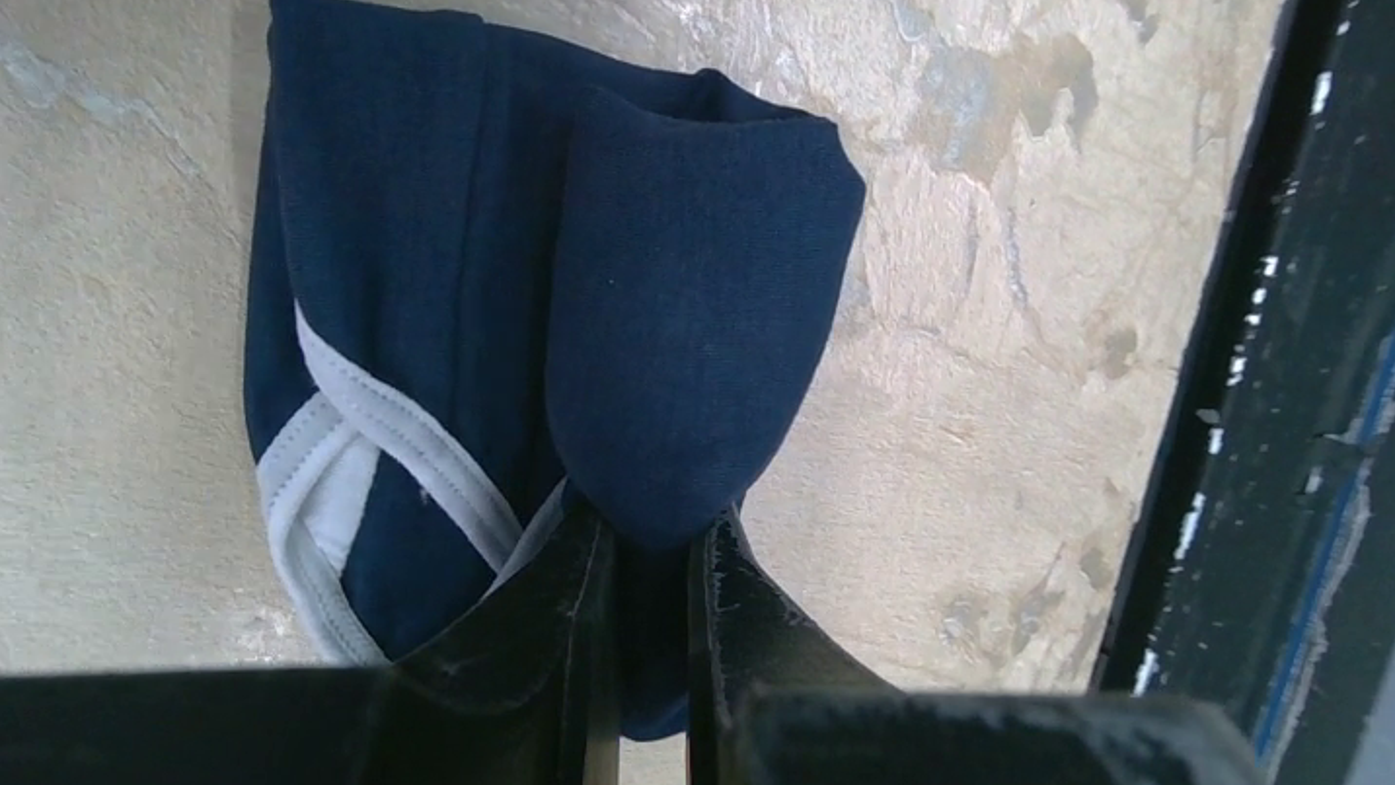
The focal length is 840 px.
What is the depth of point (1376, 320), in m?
0.231
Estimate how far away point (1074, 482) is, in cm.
20.7
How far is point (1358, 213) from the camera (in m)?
0.220
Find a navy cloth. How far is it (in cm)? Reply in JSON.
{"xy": [655, 211], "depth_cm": 11.0}
